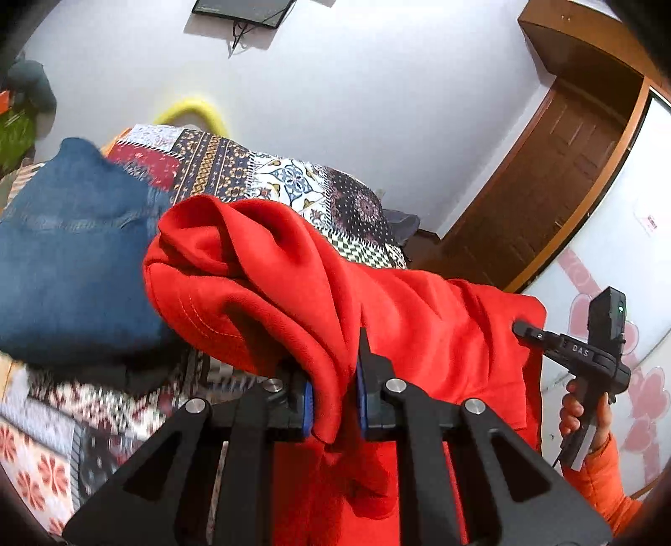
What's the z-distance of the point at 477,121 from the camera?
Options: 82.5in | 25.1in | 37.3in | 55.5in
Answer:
55.5in
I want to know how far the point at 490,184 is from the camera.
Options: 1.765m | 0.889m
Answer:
1.765m
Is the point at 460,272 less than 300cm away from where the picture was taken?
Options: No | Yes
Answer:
Yes
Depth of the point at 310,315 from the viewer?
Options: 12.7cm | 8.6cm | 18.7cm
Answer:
8.6cm
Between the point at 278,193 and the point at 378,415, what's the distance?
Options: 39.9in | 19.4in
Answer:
19.4in
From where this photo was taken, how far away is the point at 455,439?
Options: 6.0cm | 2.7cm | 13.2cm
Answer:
6.0cm
